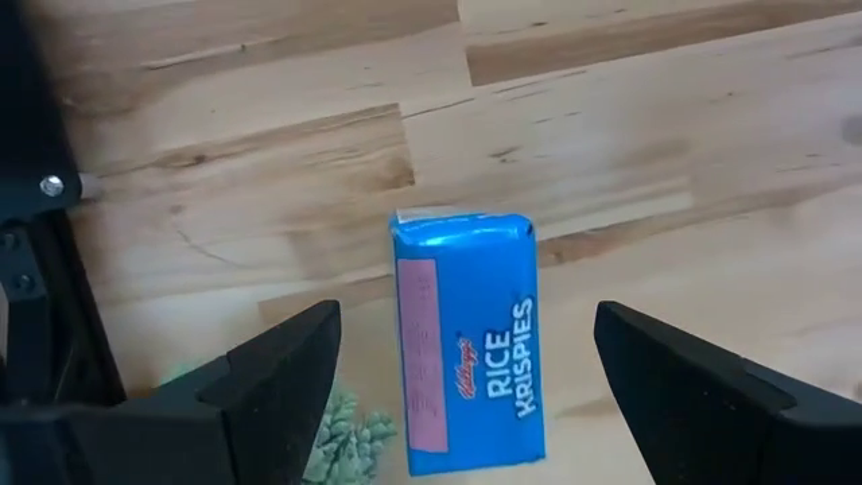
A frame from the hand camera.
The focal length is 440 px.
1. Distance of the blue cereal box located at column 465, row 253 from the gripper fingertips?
1.9cm
